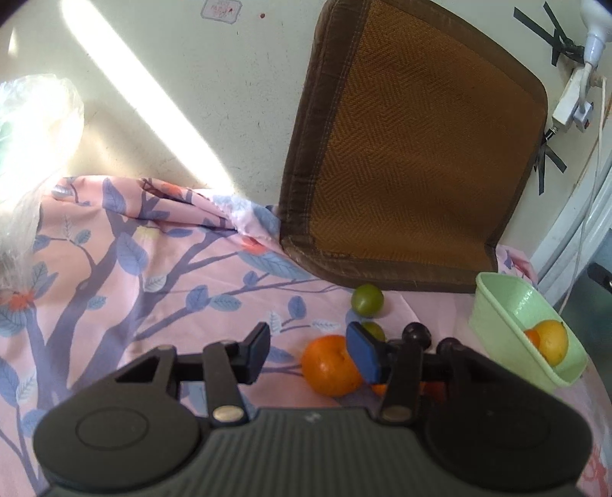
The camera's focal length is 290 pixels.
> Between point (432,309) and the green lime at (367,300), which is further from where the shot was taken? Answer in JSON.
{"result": "point (432,309)"}
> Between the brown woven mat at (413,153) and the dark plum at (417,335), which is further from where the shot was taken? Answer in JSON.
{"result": "brown woven mat"}
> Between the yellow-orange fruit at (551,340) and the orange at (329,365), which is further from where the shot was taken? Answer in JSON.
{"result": "yellow-orange fruit"}
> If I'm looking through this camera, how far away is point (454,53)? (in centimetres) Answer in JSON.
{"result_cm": 22.0}
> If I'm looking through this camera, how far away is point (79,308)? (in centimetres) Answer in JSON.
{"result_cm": 14.3}
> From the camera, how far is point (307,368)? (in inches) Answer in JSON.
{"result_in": 6.5}
